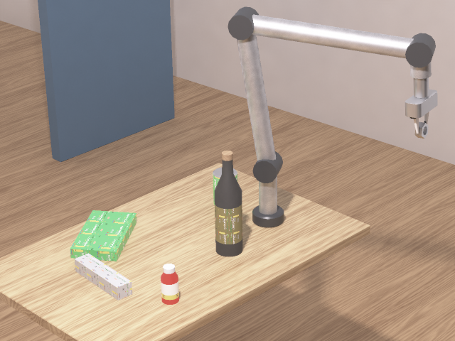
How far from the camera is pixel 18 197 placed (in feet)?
17.539

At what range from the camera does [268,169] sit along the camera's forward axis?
3.261m

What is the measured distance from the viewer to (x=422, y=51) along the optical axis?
299.4cm

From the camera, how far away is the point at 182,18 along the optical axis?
654.5 cm

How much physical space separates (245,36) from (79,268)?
773mm

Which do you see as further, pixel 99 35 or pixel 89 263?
pixel 99 35

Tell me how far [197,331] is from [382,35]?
1.675m

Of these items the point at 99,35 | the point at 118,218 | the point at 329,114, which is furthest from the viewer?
the point at 329,114

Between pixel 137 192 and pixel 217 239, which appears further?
pixel 137 192

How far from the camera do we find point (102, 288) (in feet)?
9.980

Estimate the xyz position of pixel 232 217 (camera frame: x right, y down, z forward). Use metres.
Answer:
(0.015, 0.129, 3.138)

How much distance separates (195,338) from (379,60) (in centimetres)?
203.1

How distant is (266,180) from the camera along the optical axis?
129.06 inches

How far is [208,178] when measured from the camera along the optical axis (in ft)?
11.948

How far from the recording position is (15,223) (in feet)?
16.787

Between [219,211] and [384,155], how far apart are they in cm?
267.9

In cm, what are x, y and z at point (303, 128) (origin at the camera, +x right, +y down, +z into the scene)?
(40.1, -22.2, 601.8)

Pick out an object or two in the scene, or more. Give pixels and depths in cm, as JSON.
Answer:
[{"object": "box", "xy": [103, 276], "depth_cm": 302.7}]
